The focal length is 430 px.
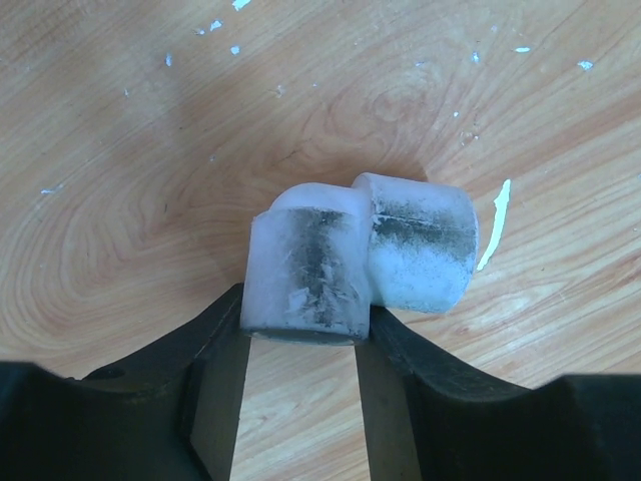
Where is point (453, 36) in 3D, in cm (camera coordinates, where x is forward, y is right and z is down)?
(12.2, 3.7, -5.7)

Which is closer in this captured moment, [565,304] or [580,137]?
[580,137]

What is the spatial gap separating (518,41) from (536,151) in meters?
0.035

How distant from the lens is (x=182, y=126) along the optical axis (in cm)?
12.3

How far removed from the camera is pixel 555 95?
13.4cm

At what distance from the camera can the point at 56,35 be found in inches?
4.28

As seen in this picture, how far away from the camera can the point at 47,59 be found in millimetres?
111

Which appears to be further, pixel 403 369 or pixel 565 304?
pixel 565 304

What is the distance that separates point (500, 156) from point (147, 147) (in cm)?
10.9

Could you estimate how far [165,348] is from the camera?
0.292 ft

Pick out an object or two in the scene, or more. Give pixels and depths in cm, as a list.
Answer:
- white fitting (363, 251): 10.9 cm

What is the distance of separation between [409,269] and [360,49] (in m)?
0.062

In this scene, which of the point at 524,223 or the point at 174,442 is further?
the point at 524,223

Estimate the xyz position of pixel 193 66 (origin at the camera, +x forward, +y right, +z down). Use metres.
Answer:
(0.117, -0.035, -0.047)

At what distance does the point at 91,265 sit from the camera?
0.138 metres

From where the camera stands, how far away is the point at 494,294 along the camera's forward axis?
16.4 cm

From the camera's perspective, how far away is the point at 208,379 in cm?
8.4

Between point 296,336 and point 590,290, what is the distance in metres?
0.124
